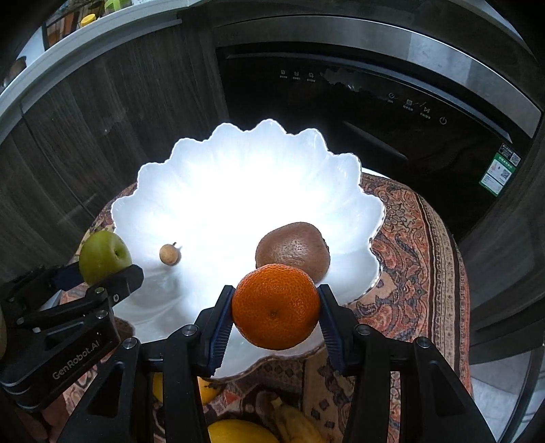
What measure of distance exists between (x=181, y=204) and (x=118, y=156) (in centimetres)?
24.4

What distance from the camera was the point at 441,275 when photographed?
0.605 ft

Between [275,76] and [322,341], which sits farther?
[275,76]

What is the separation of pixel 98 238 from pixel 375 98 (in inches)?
14.57

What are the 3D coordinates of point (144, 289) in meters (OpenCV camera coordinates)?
(-0.135, 0.057, 0.181)

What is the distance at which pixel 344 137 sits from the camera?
1.100ft

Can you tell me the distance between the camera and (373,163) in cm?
33.6

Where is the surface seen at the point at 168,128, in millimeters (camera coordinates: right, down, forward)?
(-241, -238, 387)

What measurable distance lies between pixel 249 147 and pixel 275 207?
0.09m

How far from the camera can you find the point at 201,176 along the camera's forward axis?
26.0cm

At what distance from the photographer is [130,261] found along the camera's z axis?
5.52 inches

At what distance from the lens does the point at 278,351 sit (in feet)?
0.40

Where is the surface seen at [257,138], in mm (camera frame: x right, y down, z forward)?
(-23, -124, 252)

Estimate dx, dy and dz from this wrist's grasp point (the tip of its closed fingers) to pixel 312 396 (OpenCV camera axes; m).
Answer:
(0.031, 0.104, 0.012)

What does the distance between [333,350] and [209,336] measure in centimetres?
5.0

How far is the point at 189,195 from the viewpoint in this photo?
0.838 feet

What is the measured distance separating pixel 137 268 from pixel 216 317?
0.10m

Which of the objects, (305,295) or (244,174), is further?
(244,174)

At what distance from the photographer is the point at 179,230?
0.777 ft

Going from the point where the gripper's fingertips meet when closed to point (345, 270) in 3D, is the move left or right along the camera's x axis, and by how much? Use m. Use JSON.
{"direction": "right", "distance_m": 0.057}

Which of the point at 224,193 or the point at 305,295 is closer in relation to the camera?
the point at 305,295

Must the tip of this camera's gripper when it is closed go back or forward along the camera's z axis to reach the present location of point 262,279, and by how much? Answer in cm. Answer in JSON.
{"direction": "back", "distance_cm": 2.9}

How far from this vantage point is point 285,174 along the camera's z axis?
0.819 feet

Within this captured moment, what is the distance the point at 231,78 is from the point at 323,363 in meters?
0.51

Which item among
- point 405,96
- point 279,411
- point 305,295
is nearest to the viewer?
point 305,295

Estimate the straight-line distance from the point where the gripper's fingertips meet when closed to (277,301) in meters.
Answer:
0.04

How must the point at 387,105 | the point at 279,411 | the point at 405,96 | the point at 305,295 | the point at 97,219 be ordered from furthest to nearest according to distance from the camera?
1. the point at 97,219
2. the point at 387,105
3. the point at 405,96
4. the point at 279,411
5. the point at 305,295
